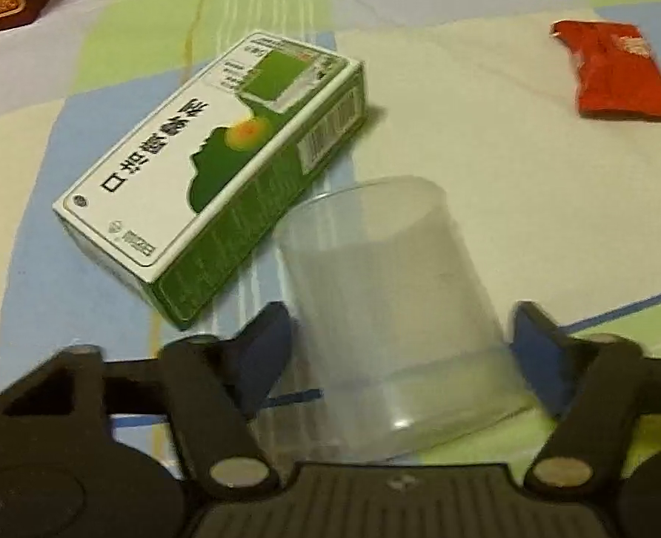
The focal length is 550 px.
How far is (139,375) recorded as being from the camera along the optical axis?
95mm

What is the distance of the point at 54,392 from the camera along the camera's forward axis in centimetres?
8.5

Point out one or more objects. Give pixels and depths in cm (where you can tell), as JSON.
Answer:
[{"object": "green medicine box", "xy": [213, 166], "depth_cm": 17.2}, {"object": "clear cup", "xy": [396, 299]}]

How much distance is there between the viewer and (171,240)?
0.158 meters

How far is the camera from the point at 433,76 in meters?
0.229

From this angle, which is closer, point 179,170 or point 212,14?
point 179,170

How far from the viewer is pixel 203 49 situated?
26.1 centimetres

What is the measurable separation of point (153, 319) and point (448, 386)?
0.101m

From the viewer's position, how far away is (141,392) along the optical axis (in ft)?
0.304

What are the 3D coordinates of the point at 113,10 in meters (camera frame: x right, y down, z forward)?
(-0.141, -0.155, 0.299)

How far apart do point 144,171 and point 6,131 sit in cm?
13.4

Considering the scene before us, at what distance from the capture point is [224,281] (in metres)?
0.181

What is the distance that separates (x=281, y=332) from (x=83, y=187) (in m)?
0.090

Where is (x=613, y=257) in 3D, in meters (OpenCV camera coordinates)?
(0.095, -0.002, 0.169)

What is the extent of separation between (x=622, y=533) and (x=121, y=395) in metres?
0.080

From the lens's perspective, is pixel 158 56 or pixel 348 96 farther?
pixel 158 56

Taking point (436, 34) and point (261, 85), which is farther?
point (436, 34)

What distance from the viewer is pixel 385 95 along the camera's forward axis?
0.741ft
